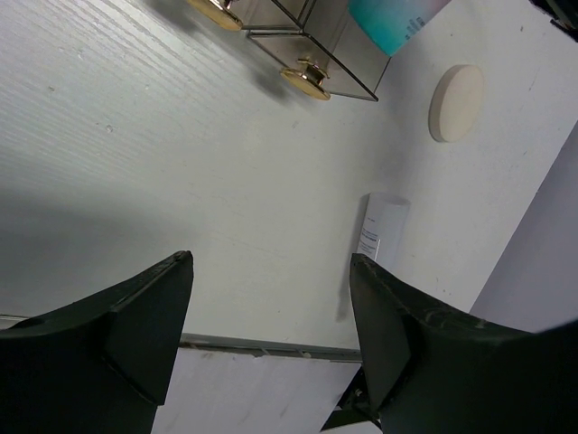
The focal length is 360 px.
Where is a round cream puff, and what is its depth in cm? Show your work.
Pixel: (456, 103)
Edges: (443, 142), (469, 64)
Size in pixels = sqrt((469 - 443)^2 + (142 - 64)^2) = 82 px
Real size ≈ 8.7 cm
Distance from the camera = focal length * real size / size in pixels = 360 * 8.7 / 82 = 38.2 cm
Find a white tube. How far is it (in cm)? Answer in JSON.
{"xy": [381, 231], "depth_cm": 37.5}
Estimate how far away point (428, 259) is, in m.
0.532
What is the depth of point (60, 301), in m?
0.234
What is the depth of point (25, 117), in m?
0.187
